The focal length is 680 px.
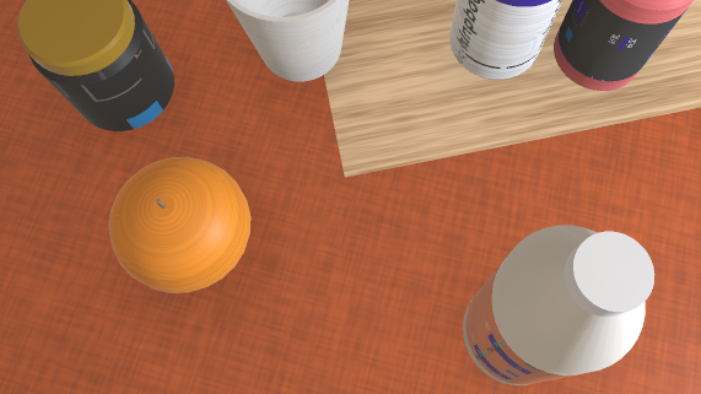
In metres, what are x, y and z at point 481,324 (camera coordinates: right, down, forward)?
(0.069, 0.067, 0.355)

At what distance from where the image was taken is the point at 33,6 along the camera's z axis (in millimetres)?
400

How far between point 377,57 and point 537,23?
0.125 m

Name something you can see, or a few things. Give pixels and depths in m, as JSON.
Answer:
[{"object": "bottle", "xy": [560, 306], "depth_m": 0.271}, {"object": "jar", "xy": [96, 50], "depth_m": 0.389}]

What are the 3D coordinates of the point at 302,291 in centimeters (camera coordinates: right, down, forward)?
(-3.0, 6.0, 44.0)

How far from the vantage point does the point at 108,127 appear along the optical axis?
46.5 cm

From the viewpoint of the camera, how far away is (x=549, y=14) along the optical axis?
1.326ft

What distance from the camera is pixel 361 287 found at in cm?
43.9

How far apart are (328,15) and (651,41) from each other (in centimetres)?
20.2

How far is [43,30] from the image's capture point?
1.295 feet

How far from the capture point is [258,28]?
1.325ft

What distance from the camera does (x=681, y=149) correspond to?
460 mm

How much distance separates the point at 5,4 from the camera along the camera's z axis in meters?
0.512
